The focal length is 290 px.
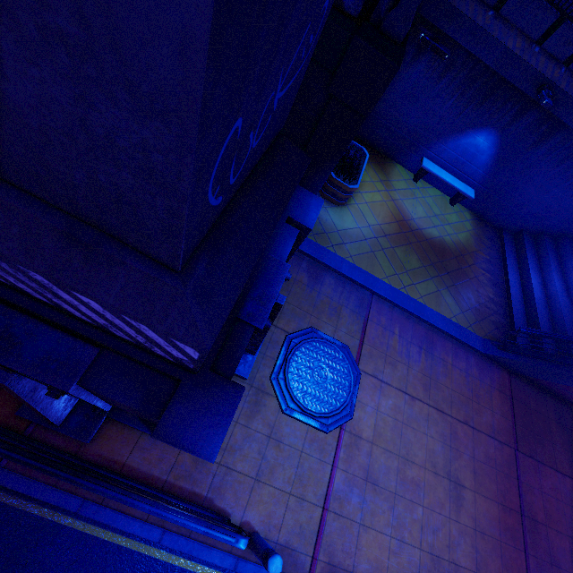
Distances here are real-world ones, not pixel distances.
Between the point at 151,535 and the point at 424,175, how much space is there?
12.7m

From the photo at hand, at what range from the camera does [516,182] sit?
34.6ft

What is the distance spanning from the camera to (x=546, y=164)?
9.80 meters

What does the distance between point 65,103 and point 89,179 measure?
0.38 metres

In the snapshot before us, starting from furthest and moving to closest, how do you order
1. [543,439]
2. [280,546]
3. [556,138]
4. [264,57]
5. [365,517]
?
[556,138] > [543,439] > [365,517] > [280,546] > [264,57]

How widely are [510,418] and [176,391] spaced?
30.3 feet

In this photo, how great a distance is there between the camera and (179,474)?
184 inches

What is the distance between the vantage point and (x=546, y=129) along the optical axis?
29.8ft

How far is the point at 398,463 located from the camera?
614 centimetres

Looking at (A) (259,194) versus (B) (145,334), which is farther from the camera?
(A) (259,194)

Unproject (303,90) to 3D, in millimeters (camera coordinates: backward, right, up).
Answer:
(-4840, 295, 3305)

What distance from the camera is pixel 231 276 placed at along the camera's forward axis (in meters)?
2.32

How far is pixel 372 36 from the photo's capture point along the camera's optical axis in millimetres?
4195

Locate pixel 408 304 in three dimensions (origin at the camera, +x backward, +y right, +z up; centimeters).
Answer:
(-816, 348, -52)

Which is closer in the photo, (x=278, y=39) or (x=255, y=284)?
(x=278, y=39)

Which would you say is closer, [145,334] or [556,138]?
[145,334]

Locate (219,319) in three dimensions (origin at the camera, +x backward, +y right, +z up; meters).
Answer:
(-2.21, -0.52, -0.25)

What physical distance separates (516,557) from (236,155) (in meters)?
9.59

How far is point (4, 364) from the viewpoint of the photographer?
2.49 m

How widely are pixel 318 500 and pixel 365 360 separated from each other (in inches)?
120

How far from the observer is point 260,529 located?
477cm

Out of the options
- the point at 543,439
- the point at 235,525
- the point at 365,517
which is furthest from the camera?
the point at 543,439

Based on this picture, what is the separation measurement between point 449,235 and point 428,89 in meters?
4.89
